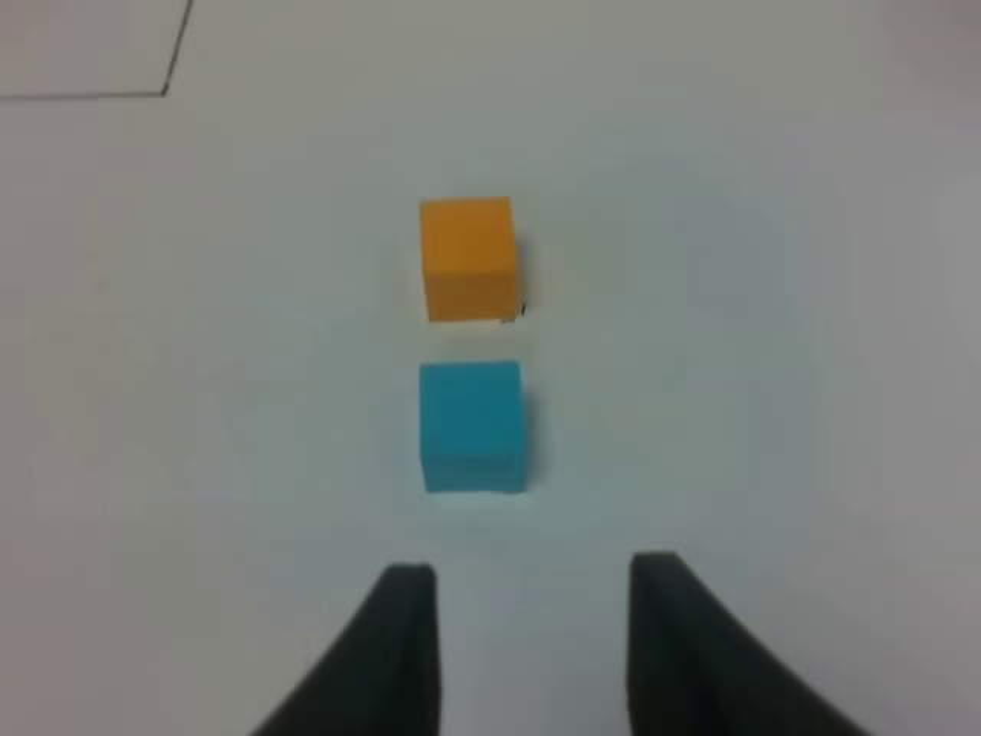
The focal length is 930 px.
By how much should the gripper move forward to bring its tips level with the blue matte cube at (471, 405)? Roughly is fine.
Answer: Around 23 cm forward.
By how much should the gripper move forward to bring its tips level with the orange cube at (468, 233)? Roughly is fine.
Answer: Around 30 cm forward.
